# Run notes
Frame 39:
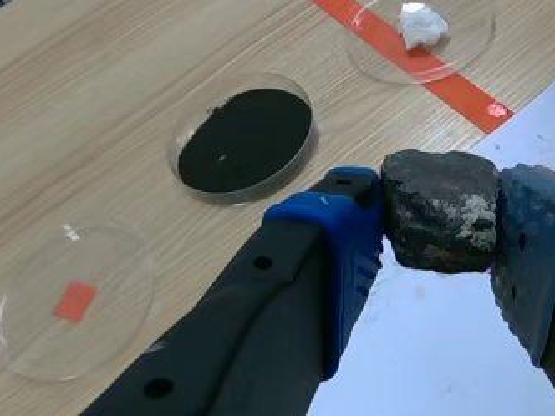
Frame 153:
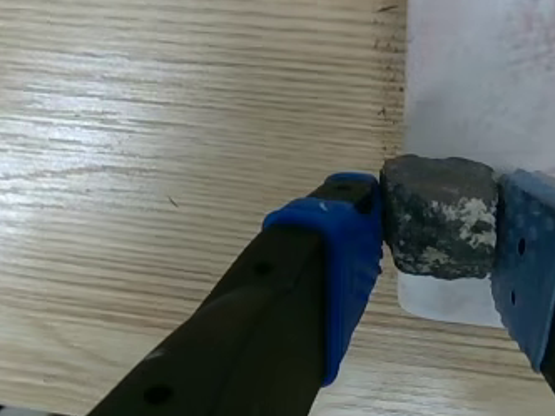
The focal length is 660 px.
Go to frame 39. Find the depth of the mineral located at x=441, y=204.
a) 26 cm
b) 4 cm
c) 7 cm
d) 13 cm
d)
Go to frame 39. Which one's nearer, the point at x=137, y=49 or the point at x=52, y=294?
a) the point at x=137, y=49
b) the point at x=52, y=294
b)
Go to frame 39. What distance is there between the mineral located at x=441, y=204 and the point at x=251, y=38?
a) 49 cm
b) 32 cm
b)
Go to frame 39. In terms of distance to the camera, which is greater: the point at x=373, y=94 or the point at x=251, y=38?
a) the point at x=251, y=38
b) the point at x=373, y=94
a)
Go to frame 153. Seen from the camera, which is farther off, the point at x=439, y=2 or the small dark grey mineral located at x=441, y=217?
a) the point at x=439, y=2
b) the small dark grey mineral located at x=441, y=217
b)
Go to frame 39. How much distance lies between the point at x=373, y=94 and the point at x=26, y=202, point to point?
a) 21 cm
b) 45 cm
a)
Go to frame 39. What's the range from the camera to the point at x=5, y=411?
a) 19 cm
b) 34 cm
b)
